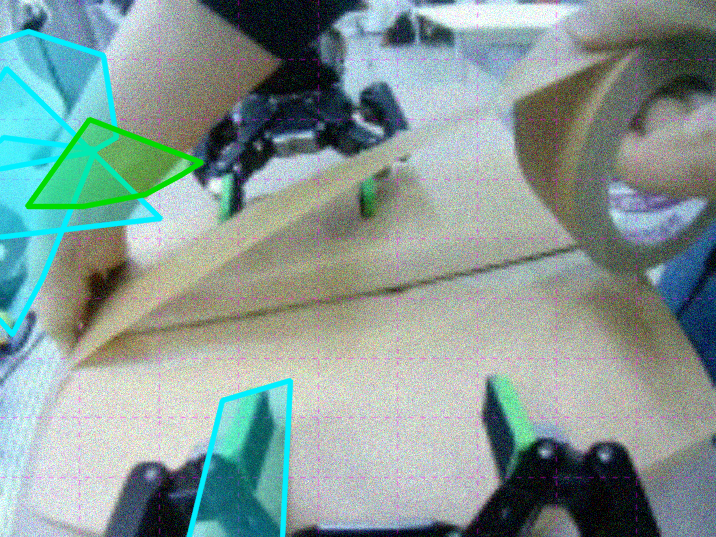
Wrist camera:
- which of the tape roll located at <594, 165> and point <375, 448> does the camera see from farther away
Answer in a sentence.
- Of the tape roll located at <594, 165> and point <375, 448>, the one farther from the camera is point <375, 448>.
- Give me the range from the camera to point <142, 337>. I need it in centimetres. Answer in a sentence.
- From where the picture was taken, point <142, 337> is about 21.4 centimetres away.
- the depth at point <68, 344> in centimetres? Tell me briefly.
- In camera coordinates, point <68, 344> has a depth of 21.2 centimetres.
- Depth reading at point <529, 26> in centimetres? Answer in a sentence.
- Relative to the camera, point <529, 26> sits at a depth of 108.6 centimetres.
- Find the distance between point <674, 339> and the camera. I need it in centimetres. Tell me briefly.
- From the lens, point <674, 339> is about 14.7 centimetres away.
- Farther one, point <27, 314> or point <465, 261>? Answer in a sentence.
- Between point <465, 261> and point <27, 314>, the one that lies farther from the camera is point <27, 314>.
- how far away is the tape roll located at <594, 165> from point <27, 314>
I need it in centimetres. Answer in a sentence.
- The direct distance between point <27, 314> and the tape roll located at <594, 165> works out to 89.0 centimetres.
